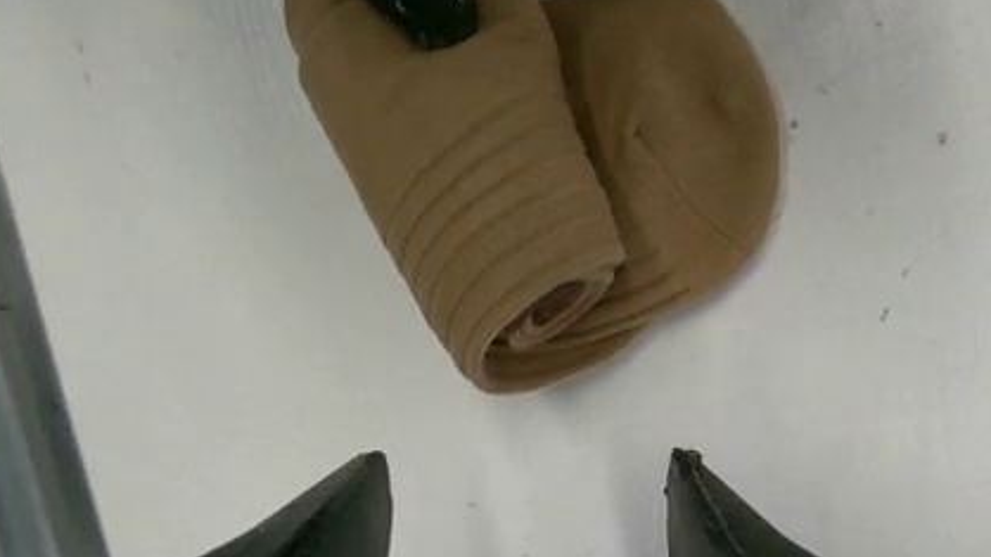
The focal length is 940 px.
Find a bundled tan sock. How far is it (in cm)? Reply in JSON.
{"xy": [567, 176], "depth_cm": 18.1}
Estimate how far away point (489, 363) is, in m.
0.192
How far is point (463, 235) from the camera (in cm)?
17.8
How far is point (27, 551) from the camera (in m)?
0.268
